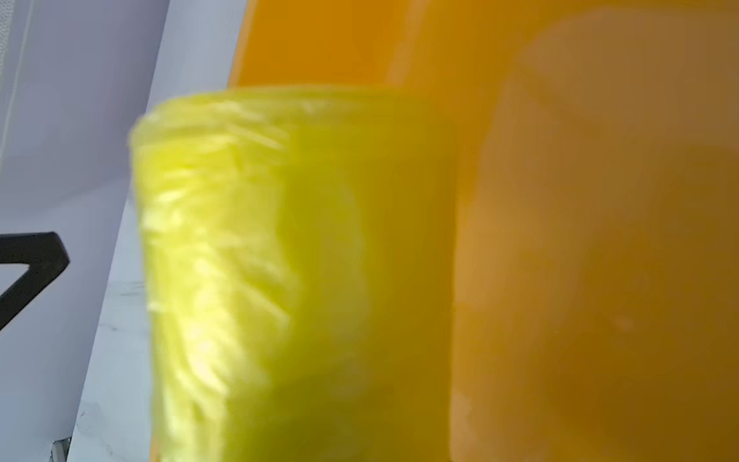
Measure the straight-line distance from the surface at (576, 321) to the surface at (558, 403). Report lengths in cm. Tell me briefly.
2.3 cm

Determine the distance from the surface at (520, 13) to the surface at (668, 290). Report lengths in cm. Answer in a sentence.
That's roughly 8.6 cm.

What's the depth of the surface at (654, 27) in this frame, in cm? Tell me briefly.
12.4 cm, roughly.

Determine whether the surface at (3, 445) is positioned farther from the camera than the surface at (520, 13). Yes or no?
Yes

The surface at (668, 290) is less than 6 cm from camera, true? Yes or no?
No

Compute the depth of the surface at (576, 321) in camera coordinates. Report lengths in cm. Answer in a sentence.
It's 13.6 cm away.

What's the z-distance of the surface at (616, 148) from the camera, in cm? Tell me briefly.
Close to 12.9 cm.

Can you measure the surface at (616, 148) to the surface at (3, 445), in cm? Tell me briefly.
Around 69.5 cm, point to point.

